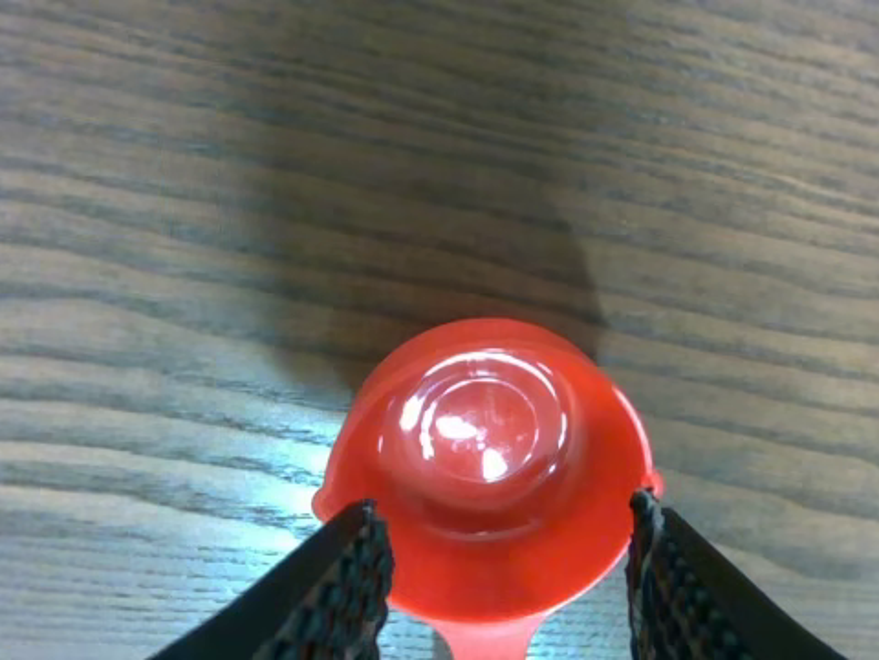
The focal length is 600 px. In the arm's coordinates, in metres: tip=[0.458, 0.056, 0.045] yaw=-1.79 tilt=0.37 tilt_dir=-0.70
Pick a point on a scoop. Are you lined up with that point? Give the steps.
Scoop: at (491, 448)
Spot straight below the gripper: (481, 461)
Gap right in the picture ≈ 0.002 m
Gap up in the picture ≈ 0.004 m
Picture right, in the arm's axes = (cos(yaw), sin(yaw)) = (cos(-1.79), sin(-1.79)) = (-0.217, -0.976)
Picture up, in the arm's axes = (-sin(yaw), cos(yaw)) = (0.976, -0.217)
Move = gap right × picture right + gap up × picture up = 0.002 × (-0.217, -0.976) + 0.004 × (0.976, -0.217) = (0.003, -0.003) m
New position = tip + move = (0.458, 0.056) + (0.003, -0.003) = (0.461, 0.053) m
Length of the move = √(0.003² + (-0.003)²) = 0.004 m
Lined up (within 0.02 m)? 0.004 < 0.02, so yes
